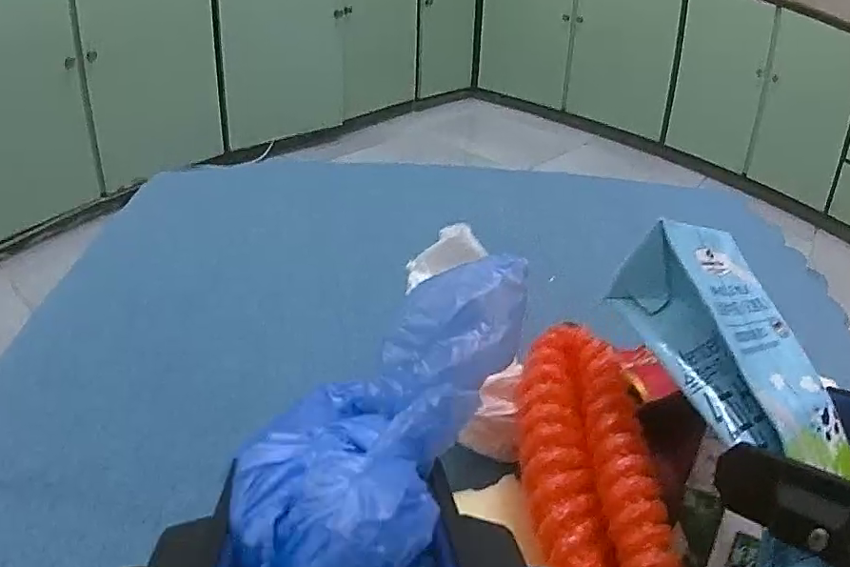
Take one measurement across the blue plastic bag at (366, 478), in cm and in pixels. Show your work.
True span ~ 3.4 cm
Endpoints: (246, 445), (433, 497)
Span in the image = sqrt((433 - 246)**2 + (497 - 445)**2) = 194 px
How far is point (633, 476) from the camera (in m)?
0.148
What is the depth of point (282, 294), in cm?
33.5
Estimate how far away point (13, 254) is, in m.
1.413
